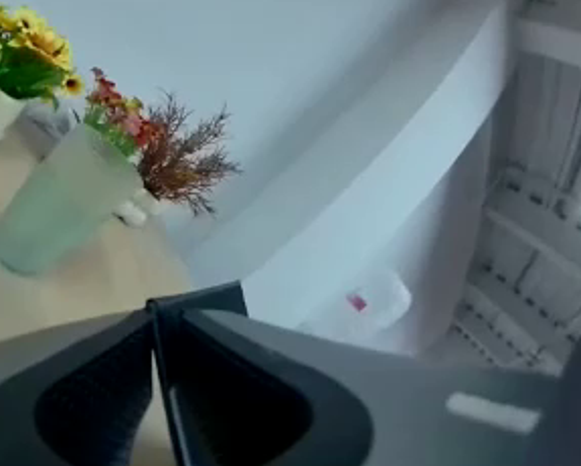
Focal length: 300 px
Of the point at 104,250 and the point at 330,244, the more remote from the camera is the point at 330,244.
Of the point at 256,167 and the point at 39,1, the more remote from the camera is the point at 256,167.
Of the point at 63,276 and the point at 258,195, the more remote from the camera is the point at 258,195.
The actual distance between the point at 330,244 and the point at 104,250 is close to 0.93m.
